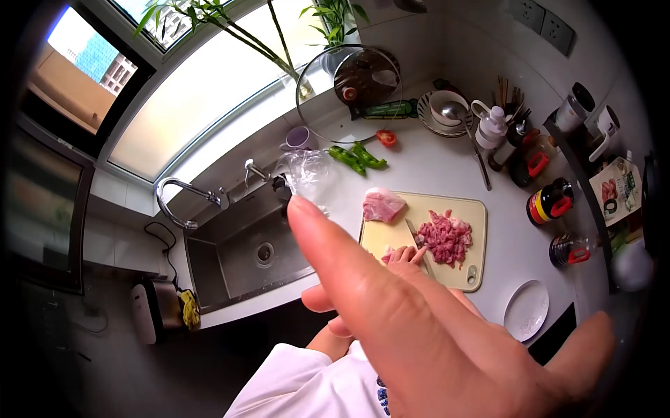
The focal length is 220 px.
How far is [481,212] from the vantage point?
0.547 metres

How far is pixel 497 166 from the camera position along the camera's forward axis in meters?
0.556

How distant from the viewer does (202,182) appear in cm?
80.1

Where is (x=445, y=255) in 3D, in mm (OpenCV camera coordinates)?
(323, 139, 533)

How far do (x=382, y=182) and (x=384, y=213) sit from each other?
115 mm

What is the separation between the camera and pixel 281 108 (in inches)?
27.57

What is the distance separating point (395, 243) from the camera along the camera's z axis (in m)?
0.595

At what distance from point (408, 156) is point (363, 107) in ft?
0.822

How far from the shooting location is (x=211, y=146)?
2.461ft

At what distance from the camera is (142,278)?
676mm

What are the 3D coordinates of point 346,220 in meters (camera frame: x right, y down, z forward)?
(0.049, 0.045, 0.672)

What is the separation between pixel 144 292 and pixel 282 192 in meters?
0.771

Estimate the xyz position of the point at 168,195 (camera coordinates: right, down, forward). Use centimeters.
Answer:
(-83.7, -5.3, 88.1)

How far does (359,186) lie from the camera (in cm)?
69.7

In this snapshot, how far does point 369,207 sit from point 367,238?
0.302 feet

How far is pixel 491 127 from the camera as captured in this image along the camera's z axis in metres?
0.430
